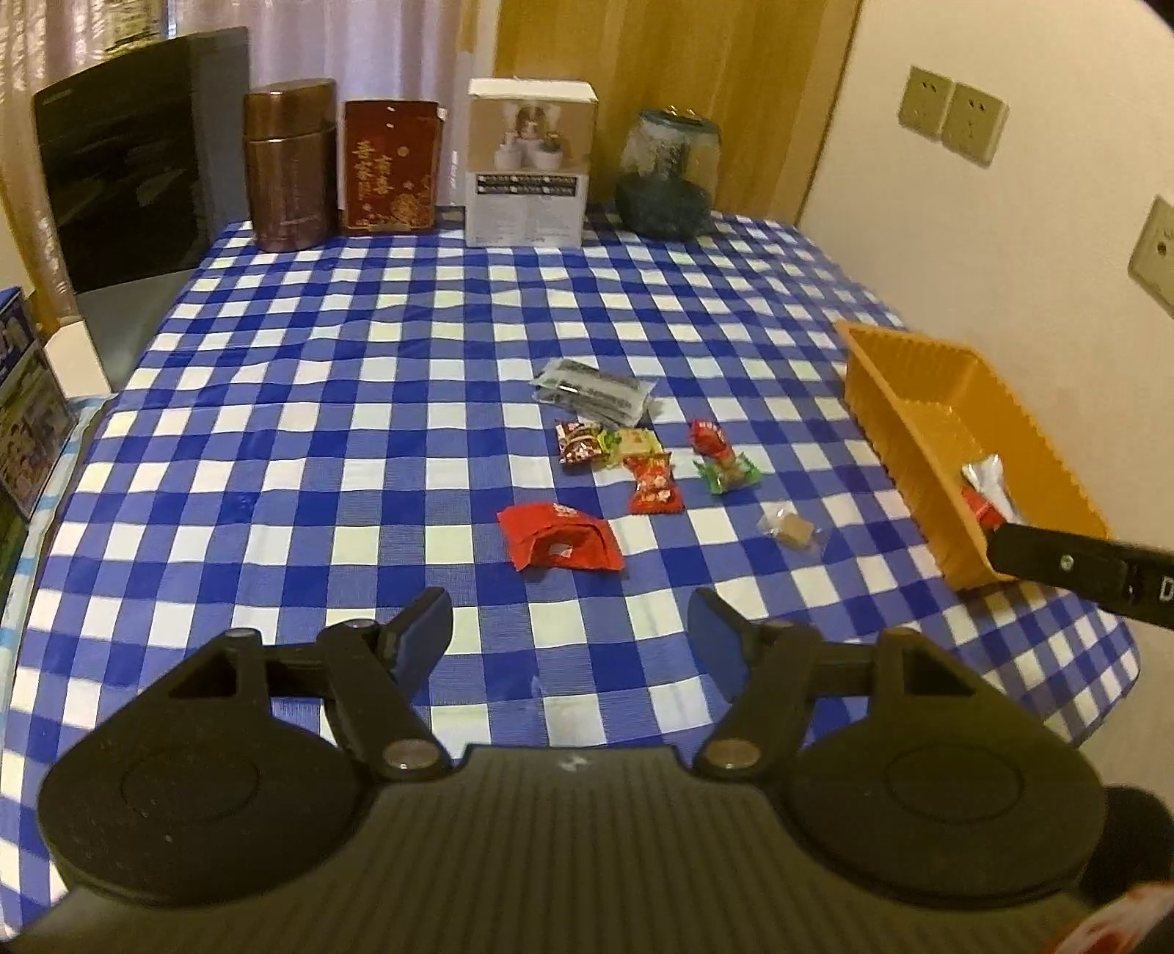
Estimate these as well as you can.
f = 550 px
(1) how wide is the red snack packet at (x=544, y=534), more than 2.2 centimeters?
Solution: Yes
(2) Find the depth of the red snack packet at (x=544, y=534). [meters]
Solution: About 0.300 meters
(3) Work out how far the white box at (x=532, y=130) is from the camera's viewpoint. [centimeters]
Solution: About 50.3 centimeters
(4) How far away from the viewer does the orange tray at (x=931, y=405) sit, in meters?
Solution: About 0.490 meters
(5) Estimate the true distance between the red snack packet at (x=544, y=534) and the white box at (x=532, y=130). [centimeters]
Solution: About 44.1 centimeters
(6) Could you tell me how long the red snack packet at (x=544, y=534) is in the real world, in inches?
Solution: About 2.5 inches
